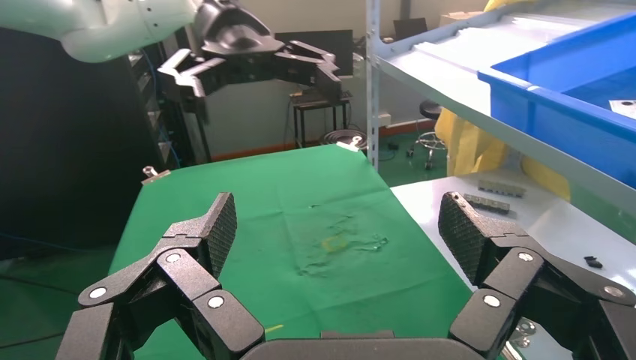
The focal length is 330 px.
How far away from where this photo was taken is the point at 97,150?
1112 millimetres

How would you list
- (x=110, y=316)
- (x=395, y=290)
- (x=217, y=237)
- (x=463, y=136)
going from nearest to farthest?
(x=110, y=316)
(x=217, y=237)
(x=395, y=290)
(x=463, y=136)

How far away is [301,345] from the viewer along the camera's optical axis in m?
0.065

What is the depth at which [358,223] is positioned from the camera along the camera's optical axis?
553 mm

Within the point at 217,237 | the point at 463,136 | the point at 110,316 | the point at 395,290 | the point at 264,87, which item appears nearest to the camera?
the point at 110,316

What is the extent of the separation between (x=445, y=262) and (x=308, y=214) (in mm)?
237

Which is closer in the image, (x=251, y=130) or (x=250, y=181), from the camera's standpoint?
(x=250, y=181)

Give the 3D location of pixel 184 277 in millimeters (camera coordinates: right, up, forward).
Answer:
(-38, -26, 91)

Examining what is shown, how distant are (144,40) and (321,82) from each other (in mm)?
320

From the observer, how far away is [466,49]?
1.760 ft

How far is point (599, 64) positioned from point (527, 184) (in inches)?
11.94

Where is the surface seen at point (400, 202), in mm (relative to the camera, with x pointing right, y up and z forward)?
(144, -35, 589)

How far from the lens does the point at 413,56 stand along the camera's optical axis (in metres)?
0.574

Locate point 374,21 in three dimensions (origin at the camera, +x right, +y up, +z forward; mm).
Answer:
(92, 274, 550)

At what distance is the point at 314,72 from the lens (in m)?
0.265

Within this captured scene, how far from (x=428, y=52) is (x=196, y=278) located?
0.585 meters

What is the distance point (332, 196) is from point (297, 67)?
374 mm

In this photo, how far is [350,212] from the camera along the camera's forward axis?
0.577 m

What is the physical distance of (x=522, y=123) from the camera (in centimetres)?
33.8

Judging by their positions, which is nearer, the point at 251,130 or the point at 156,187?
the point at 156,187

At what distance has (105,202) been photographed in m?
1.225

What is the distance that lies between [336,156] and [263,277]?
1.147ft

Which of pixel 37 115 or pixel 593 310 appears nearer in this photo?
pixel 593 310
